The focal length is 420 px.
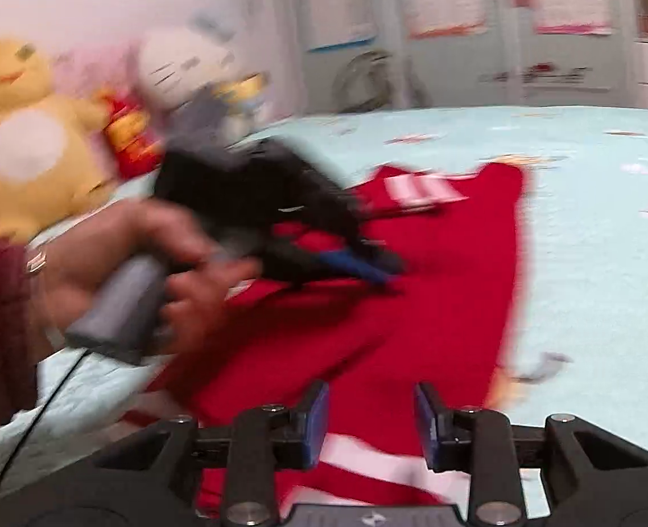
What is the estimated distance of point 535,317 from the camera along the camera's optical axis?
0.922ft

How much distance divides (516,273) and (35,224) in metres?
1.041

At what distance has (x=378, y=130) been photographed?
1.181 metres

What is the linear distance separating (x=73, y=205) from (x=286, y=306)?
2.940ft

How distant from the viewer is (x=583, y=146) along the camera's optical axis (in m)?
0.726

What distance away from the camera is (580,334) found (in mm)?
252

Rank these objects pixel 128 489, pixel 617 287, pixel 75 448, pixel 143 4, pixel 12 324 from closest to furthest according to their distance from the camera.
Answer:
pixel 128 489 → pixel 12 324 → pixel 75 448 → pixel 617 287 → pixel 143 4

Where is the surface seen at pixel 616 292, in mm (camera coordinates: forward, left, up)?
(284, -235, -21)

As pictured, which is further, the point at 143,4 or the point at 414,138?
the point at 143,4

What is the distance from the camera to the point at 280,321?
323mm

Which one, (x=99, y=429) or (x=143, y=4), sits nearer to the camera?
(x=99, y=429)

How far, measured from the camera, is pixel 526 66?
6.423 feet

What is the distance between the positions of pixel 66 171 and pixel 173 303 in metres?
0.947

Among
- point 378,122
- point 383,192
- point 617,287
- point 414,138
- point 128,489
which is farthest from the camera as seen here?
point 378,122

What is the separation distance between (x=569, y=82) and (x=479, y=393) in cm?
232.1

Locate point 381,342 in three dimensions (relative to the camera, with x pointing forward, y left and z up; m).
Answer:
(0.277, -0.038, -0.052)

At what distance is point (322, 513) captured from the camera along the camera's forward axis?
56 mm

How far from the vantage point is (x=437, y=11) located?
6.740 ft

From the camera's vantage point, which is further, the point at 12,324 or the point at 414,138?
the point at 414,138

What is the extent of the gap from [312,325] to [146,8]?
190.9cm

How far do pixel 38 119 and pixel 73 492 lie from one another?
115.9cm

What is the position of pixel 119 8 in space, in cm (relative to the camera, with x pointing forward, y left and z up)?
(142.1, 90.4, 108.6)

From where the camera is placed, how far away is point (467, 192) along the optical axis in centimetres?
49.4
